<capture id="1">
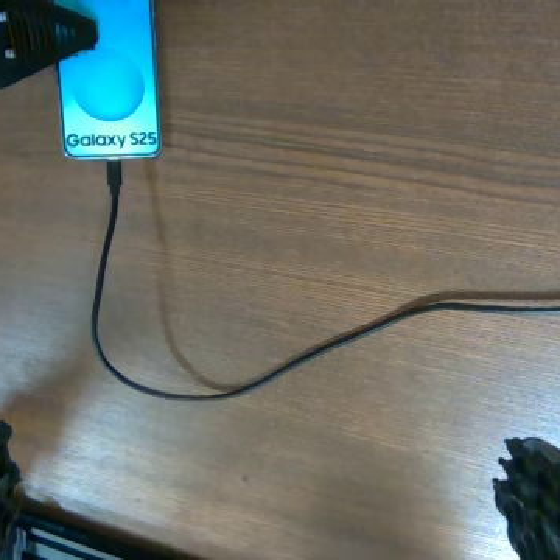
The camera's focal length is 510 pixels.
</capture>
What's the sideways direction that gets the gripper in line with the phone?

left

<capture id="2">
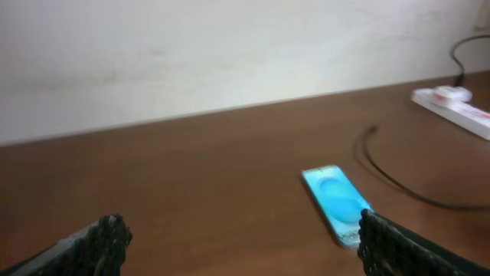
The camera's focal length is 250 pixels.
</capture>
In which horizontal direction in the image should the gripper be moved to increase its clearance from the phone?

left

